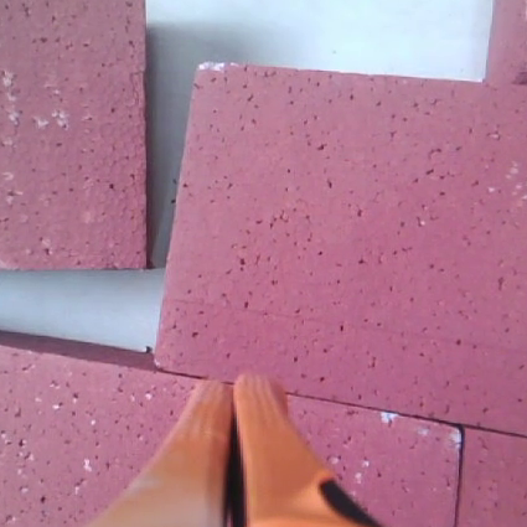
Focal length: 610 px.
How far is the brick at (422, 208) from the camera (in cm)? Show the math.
Real size ≈ 11.8 cm
Endpoints: (394, 411), (441, 80)
Size in pixels = √((441 − 394)² + (411 − 80)²) = 334 px
Distance = focal length × real size ÷ size in pixels = 610 × 11.8 ÷ 334 = 21.6 cm
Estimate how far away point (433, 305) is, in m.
0.213
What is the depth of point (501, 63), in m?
0.235
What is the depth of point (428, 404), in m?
0.211
